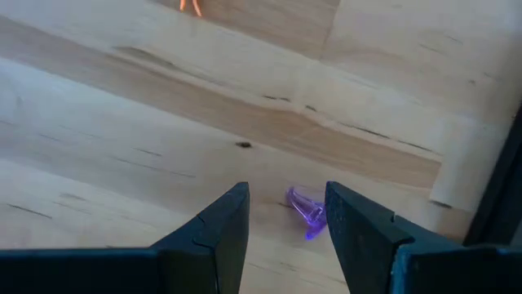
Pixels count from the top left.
From the fingertips, how far forward (along the gripper axis) is the purple trinket at (306, 210)? Tell me briefly. The purple trinket at (306, 210): 15 millimetres.
To line the hand up with the purple trinket at (306, 210), how far left or right, and how far up or down? Tell me briefly. Roughly 9 millimetres to the right and 19 millimetres down.
